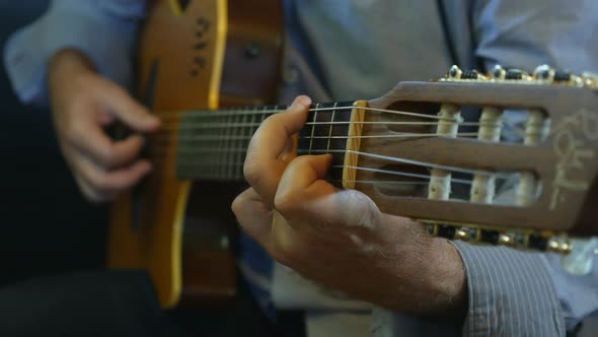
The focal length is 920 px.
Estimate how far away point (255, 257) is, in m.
0.764
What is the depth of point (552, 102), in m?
0.444
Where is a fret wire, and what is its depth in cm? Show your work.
Pixel: (331, 127)
Edge pixels: (326, 151), (335, 102)
Apparent size = √((335 - 326)² + (151 - 102)²) = 50 px
True size ≈ 2.9 cm
Distance from the camera = focal length × true size / apparent size = 920 × 2.9 / 50 = 53.4 cm
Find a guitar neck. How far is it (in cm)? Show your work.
Pixel: (235, 132)
Edge pixels: (178, 148), (349, 126)
Apparent size = √((349 - 178)² + (148 - 126)²) = 172 px
True size ≈ 12.4 cm
Distance from the camera = focal length × true size / apparent size = 920 × 12.4 / 172 = 66.3 cm
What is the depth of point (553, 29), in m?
0.600
